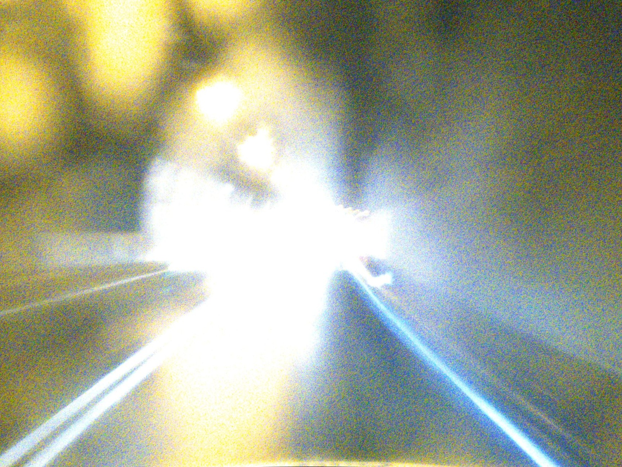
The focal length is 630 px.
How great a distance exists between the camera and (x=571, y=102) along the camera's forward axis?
778cm

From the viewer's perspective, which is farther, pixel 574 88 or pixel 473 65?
pixel 473 65

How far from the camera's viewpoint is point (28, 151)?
819 inches

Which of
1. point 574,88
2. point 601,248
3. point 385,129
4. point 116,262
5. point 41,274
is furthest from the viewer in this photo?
point 116,262

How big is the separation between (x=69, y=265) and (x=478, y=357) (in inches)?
742

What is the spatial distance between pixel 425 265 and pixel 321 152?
43.6 feet

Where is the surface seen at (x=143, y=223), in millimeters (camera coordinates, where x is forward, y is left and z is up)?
(26325, 7015, 379)

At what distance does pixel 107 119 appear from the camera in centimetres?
2033

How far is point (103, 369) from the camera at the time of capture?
21.1ft

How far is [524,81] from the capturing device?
902 centimetres

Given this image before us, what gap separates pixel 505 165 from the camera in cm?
1035

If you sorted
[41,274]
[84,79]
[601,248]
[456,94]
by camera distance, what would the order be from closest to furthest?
[601,248], [456,94], [84,79], [41,274]

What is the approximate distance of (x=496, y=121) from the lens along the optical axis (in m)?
10.5

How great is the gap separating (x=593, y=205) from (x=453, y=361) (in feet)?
7.82

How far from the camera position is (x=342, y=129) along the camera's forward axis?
22.7 m

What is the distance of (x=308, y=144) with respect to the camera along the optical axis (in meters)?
27.0

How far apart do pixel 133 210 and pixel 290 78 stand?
44.4 feet

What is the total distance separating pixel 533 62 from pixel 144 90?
10.6 metres

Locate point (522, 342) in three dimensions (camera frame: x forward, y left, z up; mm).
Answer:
(8132, -2733, -1346)

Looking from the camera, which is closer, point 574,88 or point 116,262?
point 574,88

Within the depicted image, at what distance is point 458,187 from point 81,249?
15.3 metres

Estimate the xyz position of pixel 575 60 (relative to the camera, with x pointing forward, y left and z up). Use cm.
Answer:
(755, -318, 199)

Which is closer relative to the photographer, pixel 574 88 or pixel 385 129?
pixel 574 88
